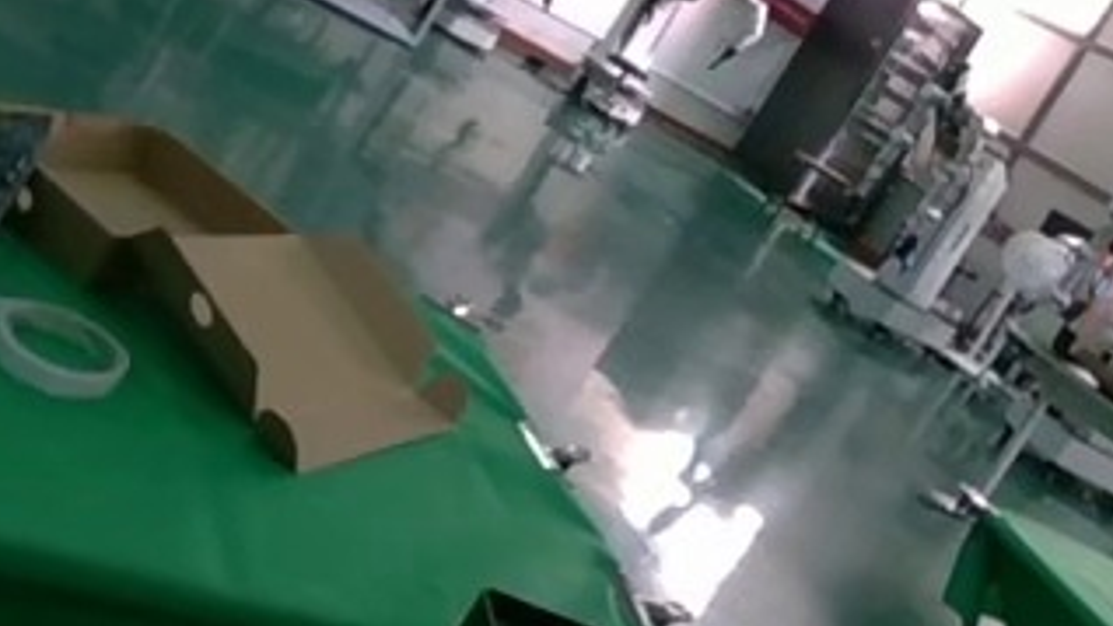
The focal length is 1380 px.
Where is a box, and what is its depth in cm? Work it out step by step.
Pixel: (316, 344)
Edge pixels: (53, 118), (418, 438)
Span in pixels = √((418 - 53)² + (438 - 118)²) = 485 px
True span ≈ 41.1 cm
Distance = focal length · true span / span in pixels = 1380 · 41.1 / 485 = 116.9 cm
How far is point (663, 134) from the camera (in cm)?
916.7
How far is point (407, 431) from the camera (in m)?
1.104
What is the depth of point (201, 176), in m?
1.254
